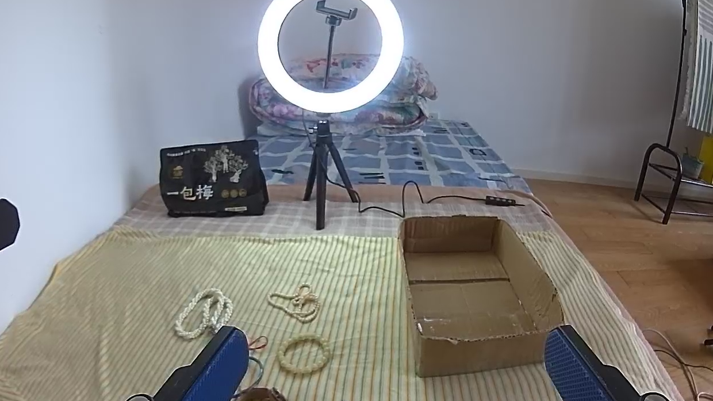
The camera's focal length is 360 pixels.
Looking at the cardboard box at (x=485, y=304) and the black bag, the one further back is the black bag.
The true width of the cardboard box at (x=485, y=304) is 18.4 cm.
